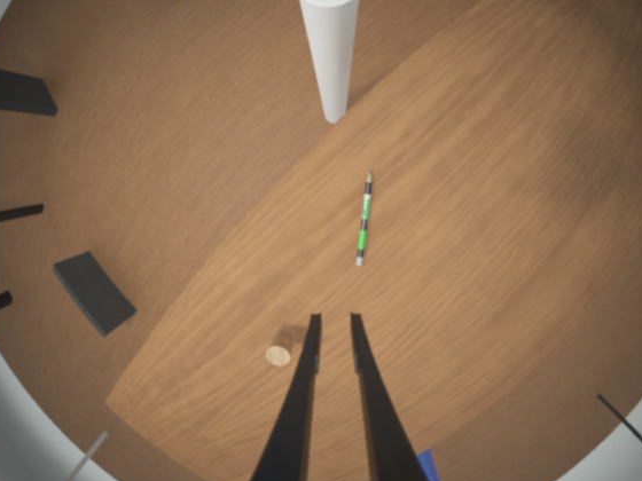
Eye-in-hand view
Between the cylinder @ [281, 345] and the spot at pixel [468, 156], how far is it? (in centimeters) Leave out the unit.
35.8
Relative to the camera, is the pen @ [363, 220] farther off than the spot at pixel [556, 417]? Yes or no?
no
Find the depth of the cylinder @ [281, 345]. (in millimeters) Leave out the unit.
355
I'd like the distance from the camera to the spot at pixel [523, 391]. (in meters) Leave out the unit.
1.436
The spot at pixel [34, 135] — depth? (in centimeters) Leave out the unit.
124.7
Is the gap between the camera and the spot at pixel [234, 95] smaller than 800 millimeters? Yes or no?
no
